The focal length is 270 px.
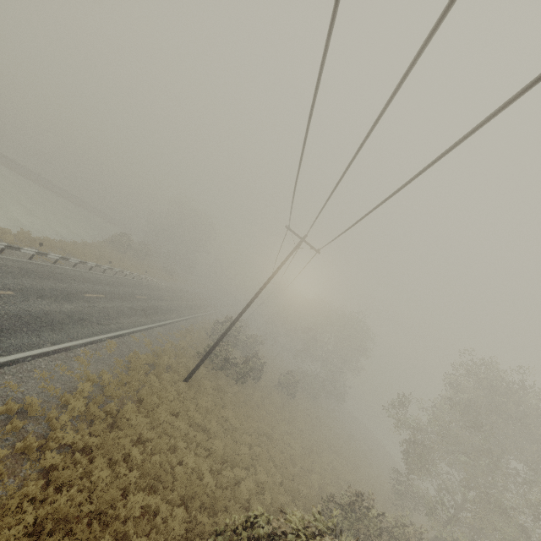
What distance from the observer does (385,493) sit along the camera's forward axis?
23531 millimetres

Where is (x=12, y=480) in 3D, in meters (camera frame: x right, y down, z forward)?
(-6.17, 5.02, 6.46)

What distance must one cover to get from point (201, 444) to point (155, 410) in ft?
8.72

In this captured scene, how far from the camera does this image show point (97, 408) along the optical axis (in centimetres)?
948

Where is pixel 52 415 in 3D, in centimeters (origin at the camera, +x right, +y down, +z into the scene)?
(-673, 448, 836)

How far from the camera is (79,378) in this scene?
36.1ft

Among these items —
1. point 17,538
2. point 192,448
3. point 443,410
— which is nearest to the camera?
point 17,538

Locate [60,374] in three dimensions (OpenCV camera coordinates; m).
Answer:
(-8.13, 4.01, 10.47)

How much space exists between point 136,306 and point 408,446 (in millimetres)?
24172

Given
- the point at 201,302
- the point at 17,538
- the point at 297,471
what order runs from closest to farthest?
the point at 17,538 < the point at 297,471 < the point at 201,302

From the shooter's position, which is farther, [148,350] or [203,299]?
[203,299]

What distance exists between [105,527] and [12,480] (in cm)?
249

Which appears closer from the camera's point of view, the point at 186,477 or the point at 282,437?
the point at 186,477

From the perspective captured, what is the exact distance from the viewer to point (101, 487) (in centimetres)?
762

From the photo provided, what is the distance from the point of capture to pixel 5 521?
5.54 m

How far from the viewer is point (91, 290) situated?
19125mm

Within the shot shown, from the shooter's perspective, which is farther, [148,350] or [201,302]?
[201,302]
